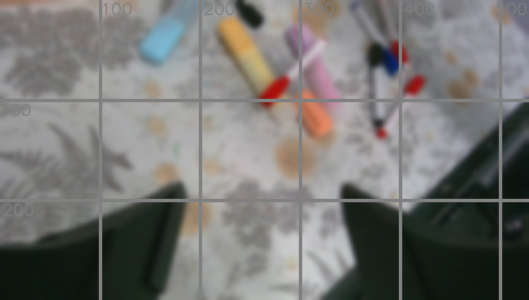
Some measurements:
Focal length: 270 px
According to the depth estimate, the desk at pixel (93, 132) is 211 mm from the camera.
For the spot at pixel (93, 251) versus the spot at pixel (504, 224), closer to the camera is the spot at pixel (93, 251).
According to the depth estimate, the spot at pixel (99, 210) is 196 mm from the camera.
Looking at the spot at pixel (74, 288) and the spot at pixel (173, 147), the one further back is the spot at pixel (173, 147).
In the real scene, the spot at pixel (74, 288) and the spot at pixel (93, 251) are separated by 9 mm, point to point.
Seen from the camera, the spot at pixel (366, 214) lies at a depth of 111 mm.
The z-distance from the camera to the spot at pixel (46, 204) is 188 mm.
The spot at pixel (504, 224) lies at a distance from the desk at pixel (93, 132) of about 417 mm.
